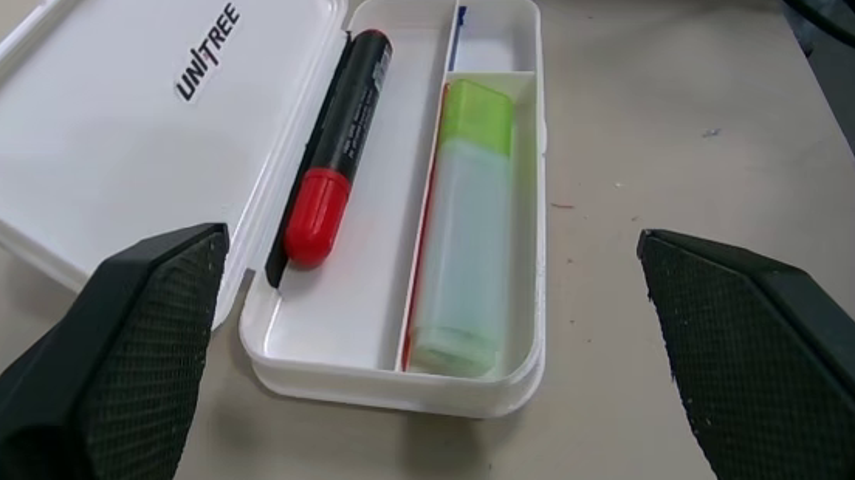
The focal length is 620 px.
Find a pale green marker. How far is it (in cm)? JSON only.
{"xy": [462, 307], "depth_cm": 17.0}
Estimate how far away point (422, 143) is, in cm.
23.6
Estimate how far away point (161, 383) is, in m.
0.075
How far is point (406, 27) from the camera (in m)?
0.285
